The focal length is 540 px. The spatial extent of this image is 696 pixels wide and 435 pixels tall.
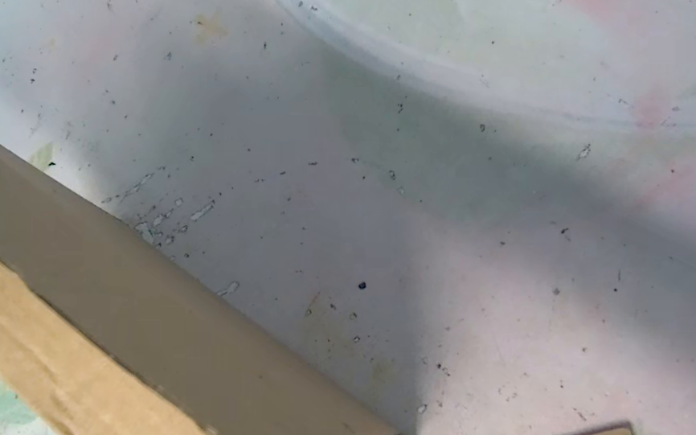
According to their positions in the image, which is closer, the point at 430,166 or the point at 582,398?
the point at 582,398

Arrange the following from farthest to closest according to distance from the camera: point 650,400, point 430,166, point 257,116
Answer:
point 257,116
point 430,166
point 650,400

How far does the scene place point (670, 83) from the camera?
27.3 centimetres

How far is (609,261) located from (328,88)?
0.531 feet

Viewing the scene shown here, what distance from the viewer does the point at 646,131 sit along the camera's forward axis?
0.269 meters

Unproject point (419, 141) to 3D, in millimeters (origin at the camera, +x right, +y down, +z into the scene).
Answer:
(36, -34, 289)

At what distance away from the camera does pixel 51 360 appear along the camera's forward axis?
0.449ft

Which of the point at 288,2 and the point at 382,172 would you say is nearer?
the point at 382,172

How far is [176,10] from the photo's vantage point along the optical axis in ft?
1.123

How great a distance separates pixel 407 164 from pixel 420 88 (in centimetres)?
3.9

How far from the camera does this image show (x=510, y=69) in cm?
28.9

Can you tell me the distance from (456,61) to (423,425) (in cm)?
17.2

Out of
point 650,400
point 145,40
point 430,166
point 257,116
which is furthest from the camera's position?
point 145,40

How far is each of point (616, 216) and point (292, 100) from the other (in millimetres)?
171

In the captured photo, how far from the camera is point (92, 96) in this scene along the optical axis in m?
0.339

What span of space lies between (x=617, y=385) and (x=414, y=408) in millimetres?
88

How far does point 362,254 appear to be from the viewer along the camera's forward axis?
278 millimetres

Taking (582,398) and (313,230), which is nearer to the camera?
(582,398)

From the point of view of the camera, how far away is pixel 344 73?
1.008 ft

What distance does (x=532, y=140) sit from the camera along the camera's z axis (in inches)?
10.92

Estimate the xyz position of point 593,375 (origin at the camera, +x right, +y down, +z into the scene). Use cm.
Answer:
(10.7, 6.6, 24.4)

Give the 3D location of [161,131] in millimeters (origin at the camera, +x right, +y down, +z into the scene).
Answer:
(-111, -46, 322)
